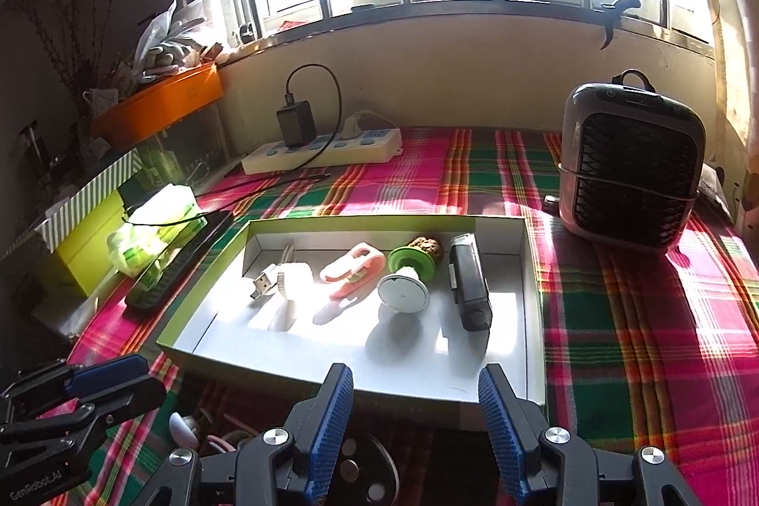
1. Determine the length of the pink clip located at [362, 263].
1.6 in.
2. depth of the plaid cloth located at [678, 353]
6.6 in.
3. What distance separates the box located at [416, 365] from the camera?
7.6 in.
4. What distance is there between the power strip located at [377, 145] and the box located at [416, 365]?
12.4 in.
